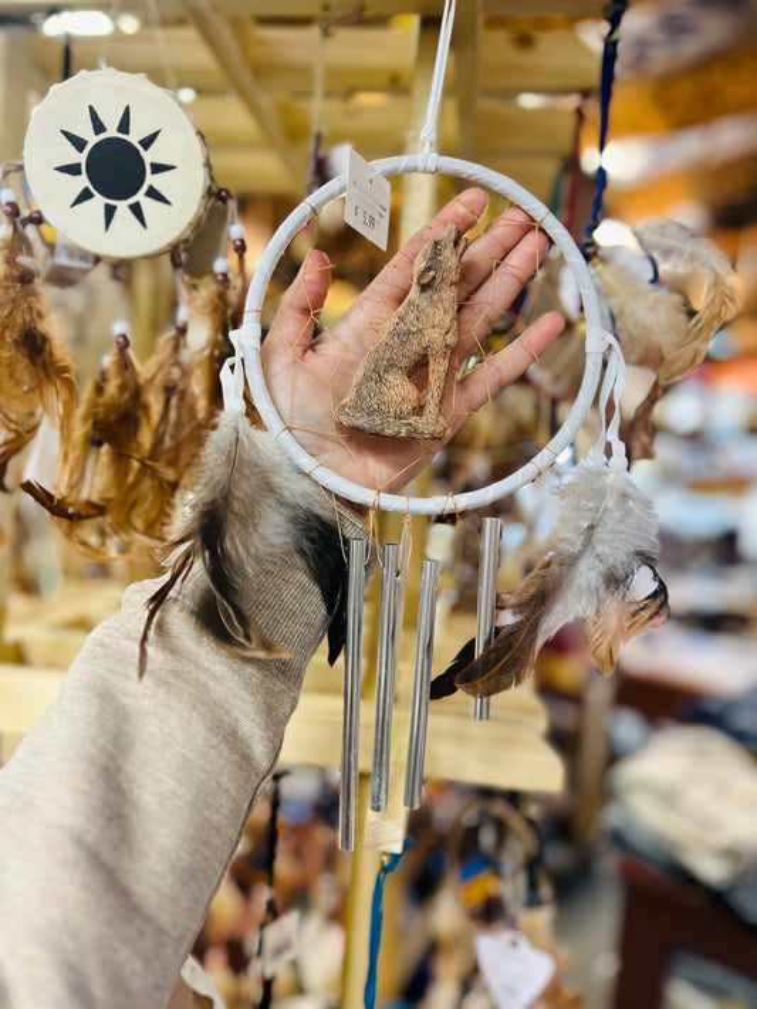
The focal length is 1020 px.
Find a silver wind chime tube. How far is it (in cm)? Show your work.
Location: (351, 700)
Edge pixels: (345, 850), (357, 538)
Size in pixels = √((357 - 345)² + (850 - 538)²) = 312 px
Actual size ≈ 14.1 cm
Distance = focal length · actual size / size in pixels = 1020 · 14.1 / 312 = 46.1 cm
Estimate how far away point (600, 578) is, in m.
0.46
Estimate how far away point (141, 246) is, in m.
0.50
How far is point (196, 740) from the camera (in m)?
0.43
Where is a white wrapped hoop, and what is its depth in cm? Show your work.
Location: (395, 498)
Edge pixels: (244, 365), (600, 317)
Size in pixels = √((600 - 244)² + (365 - 317)²) = 359 px
Actual size ≈ 16.1 cm
Distance = focal length · actual size / size in pixels = 1020 · 16.1 / 359 = 45.7 cm
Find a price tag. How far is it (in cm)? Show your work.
Location: (367, 200)
Edge pixels: (352, 148), (379, 247)
Size in pixels = √((379 - 352)² + (247 - 148)²) = 103 px
Actual size ≈ 4.6 cm
Distance = focal length · actual size / size in pixels = 1020 · 4.6 / 103 = 45.6 cm
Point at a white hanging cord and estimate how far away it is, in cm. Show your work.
Location: (602, 400)
Edge pixels: (610, 469), (612, 335)
Size in pixels = √((612 - 610)² + (469 - 335)²) = 134 px
Actual size ≈ 6.3 cm
Distance = focal length · actual size / size in pixels = 1020 · 6.3 / 134 = 48.0 cm
